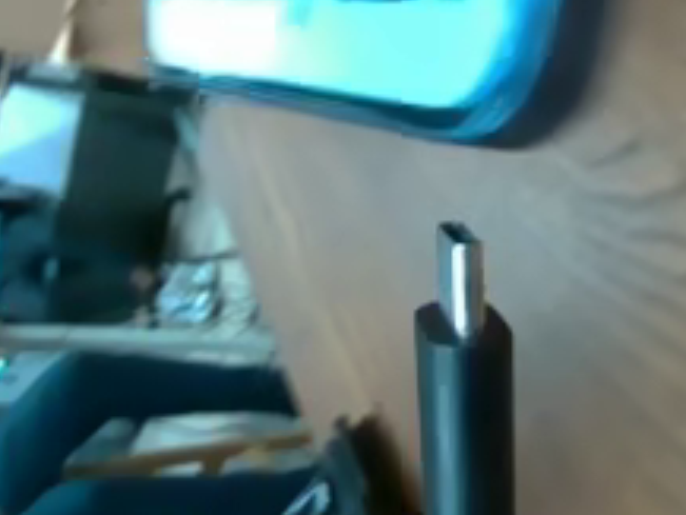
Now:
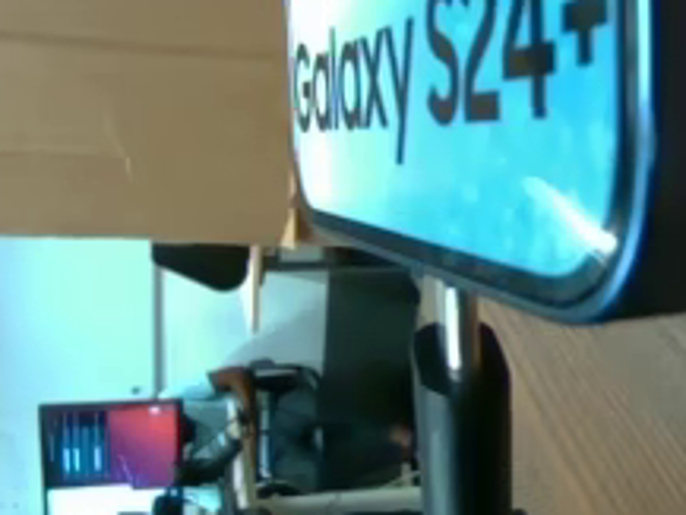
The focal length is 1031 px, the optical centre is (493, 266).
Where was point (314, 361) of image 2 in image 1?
[55, 187]
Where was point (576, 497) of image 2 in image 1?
[342, 362]
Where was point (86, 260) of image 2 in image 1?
out of view
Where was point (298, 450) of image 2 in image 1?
[26, 278]
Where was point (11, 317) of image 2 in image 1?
out of view
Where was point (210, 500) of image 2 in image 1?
out of view
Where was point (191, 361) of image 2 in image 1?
out of view
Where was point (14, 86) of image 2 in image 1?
out of view
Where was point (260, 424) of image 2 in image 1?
out of view
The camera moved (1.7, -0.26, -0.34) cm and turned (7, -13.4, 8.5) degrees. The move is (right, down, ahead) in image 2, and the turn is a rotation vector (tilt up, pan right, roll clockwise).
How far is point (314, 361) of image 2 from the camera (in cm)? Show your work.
Match in image 1: (55, 187)
Lens distortion: small
Corrected for the turn = (55, 187) rotated by (-7, 13.4, -8.5) degrees = (320, 358)
Shift in x = 320 − 314 = 6 px, too small to triangulate
Depth ≈ 360.1 cm
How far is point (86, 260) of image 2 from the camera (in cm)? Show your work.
Match in image 1: out of view, so can't triangulate
Depth ≈ 341.9 cm
